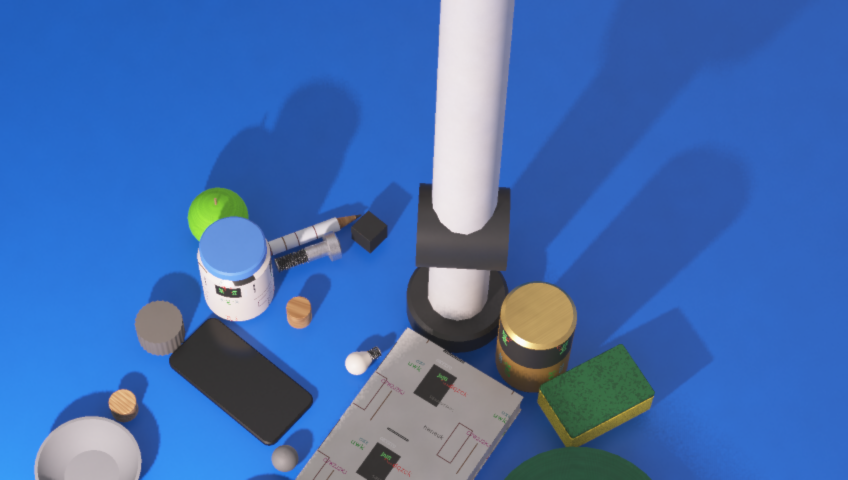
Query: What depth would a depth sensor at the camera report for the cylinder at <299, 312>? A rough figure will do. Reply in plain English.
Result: The cylinder at <299, 312> is at a depth of 1.9 meters.
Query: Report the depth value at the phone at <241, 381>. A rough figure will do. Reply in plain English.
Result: Seen from the camera, the phone at <241, 381> lies at a depth of 1.9 meters.
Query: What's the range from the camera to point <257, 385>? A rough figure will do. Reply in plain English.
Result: Looking through the camera, point <257, 385> is about 1.9 meters away.
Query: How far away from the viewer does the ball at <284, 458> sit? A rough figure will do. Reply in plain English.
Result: Looking through the camera, the ball at <284, 458> is about 1.8 meters away.
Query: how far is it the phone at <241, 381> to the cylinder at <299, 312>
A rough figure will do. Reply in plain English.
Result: The phone at <241, 381> and the cylinder at <299, 312> sit about 0.1 meters from each other.
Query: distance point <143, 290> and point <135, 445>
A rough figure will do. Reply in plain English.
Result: The actual distance between point <143, 290> and point <135, 445> is close to 0.2 meters.
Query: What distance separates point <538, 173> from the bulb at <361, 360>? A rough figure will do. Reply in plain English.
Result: The estimated distance from the bulb at <361, 360> to point <538, 173> is 0.3 meters.
